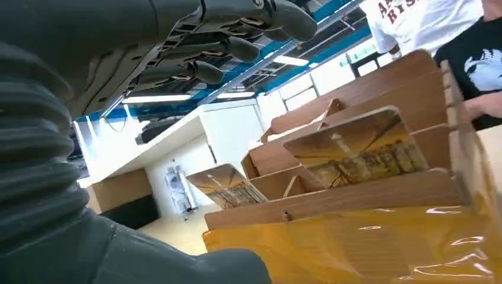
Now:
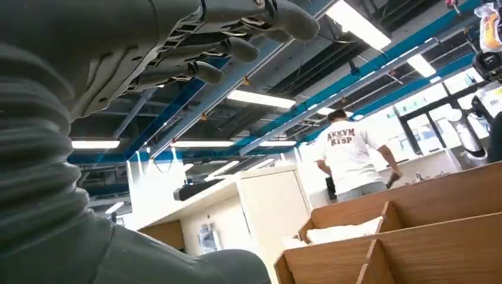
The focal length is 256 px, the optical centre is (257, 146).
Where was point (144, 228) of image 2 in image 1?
[107, 178]
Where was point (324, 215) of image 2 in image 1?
[281, 122]
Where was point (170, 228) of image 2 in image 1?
[134, 174]
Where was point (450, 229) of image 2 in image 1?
[374, 101]
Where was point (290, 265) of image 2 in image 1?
[255, 162]
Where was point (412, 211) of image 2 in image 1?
[350, 104]
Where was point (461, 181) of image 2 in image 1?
[385, 71]
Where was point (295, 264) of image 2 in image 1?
[258, 159]
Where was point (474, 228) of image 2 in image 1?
[389, 97]
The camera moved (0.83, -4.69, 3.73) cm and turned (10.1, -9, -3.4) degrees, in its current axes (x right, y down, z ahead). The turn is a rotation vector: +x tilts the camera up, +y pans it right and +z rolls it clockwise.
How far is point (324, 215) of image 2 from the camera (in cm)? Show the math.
In image 1: (281, 122)
Lens distortion: small
With the camera's turn undone = (281, 122) rotated by (-10.1, 9, 3.4) degrees = (323, 170)
Shift in y = 170 - 215 = -45 px
Pixels from centre = 170 - 146 = 24 px
Depth = (focal length * move down - pixels from centre * move ahead) / shift = (256 * (-4.69) - 24 * 3.73) / (-45) = (-1200.64 - 89.52) / (-45) = -1290.16 / (-45) = 28.7 cm
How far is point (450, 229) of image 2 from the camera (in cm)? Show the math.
In image 1: (374, 101)
Lens distortion: small
With the camera's turn undone = (374, 101) rotated by (-10.1, 9, 3.4) degrees = (426, 153)
Shift in y = 153 - 229 = -76 px
Pixels from centre = 153 - 146 = 7 px
Depth = (focal length * move down - pixels from centre * move ahead) / shift = (256 * (-4.69) - 7 * 3.73) / (-76) = (-1200.64 - 26.11) / (-76) = -1226.75 / (-76) = 16.1 cm
